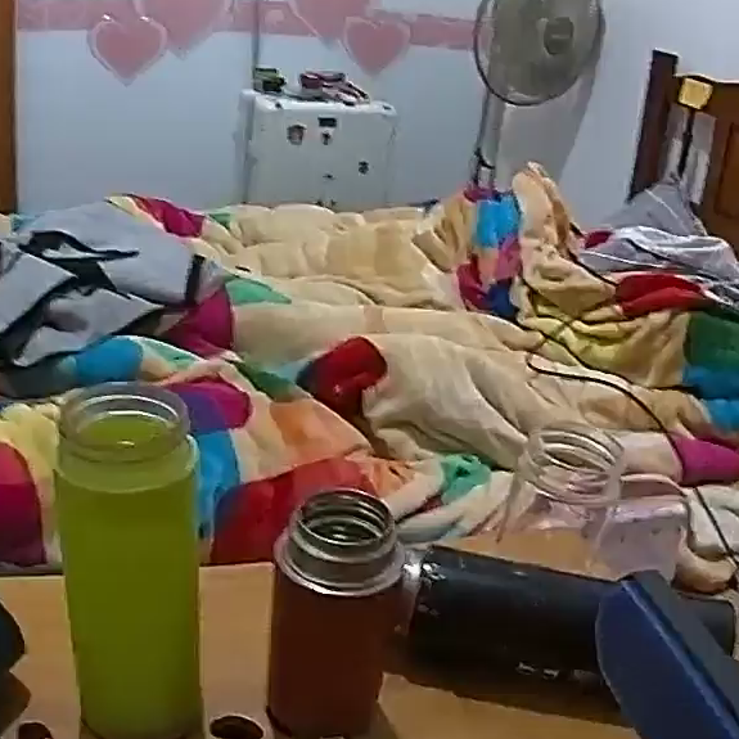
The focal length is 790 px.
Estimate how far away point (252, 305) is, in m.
0.963
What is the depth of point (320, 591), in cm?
33.3
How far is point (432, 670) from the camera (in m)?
0.425
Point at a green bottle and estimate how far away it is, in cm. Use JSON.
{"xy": [125, 447], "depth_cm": 30.2}
